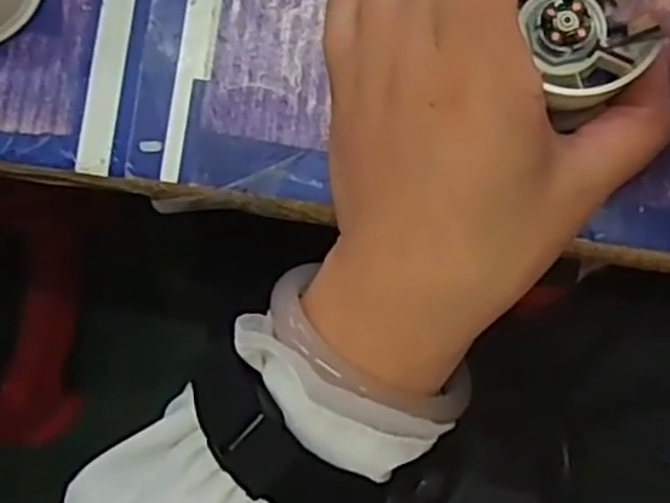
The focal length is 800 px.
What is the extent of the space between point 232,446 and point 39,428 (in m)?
0.850

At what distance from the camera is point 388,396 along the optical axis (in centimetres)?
23.7

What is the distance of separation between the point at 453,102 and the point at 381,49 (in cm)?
3.5

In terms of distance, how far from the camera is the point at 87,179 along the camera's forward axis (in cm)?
28.6

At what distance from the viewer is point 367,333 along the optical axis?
235 mm

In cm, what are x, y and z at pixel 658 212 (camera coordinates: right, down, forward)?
(10.6, -1.3, 26.0)

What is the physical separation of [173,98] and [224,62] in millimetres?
22

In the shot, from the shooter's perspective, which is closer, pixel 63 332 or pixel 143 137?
pixel 143 137

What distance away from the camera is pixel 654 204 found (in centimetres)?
26.0

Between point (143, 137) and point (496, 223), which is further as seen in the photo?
point (143, 137)

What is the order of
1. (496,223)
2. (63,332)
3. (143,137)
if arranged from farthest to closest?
(63,332)
(143,137)
(496,223)

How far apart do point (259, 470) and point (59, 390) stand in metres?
0.842

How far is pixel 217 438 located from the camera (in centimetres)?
25.2

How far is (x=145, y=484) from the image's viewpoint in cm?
26.8

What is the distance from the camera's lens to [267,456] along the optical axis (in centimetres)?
24.7

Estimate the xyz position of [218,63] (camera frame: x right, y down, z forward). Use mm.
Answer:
(-41, -67, 278)

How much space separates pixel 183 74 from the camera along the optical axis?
0.278 metres

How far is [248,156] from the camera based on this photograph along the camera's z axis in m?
0.276

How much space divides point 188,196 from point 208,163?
0.015 m

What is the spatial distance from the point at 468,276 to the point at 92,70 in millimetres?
155

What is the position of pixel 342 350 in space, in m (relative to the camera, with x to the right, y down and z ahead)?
(0.002, 0.028, 0.239)

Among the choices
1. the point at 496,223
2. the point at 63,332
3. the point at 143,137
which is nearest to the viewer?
the point at 496,223
